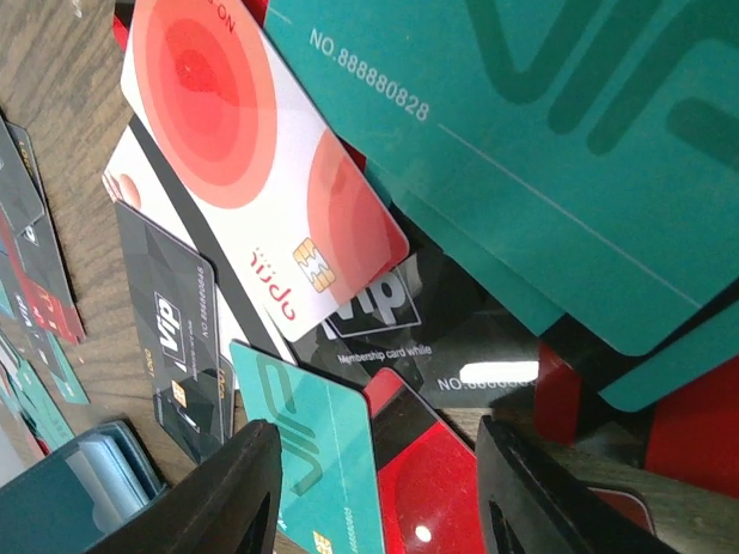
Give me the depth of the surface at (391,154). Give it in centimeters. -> roughly 8.1 cm
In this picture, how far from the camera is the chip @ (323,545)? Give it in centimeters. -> roughly 15.9 cm
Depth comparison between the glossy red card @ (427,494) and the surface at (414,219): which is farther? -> the glossy red card @ (427,494)
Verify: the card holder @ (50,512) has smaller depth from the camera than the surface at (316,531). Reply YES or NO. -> NO
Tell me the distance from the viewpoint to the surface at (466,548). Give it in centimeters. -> roughly 11.3 cm
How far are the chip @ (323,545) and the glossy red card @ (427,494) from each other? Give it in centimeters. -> roughly 6.6 cm
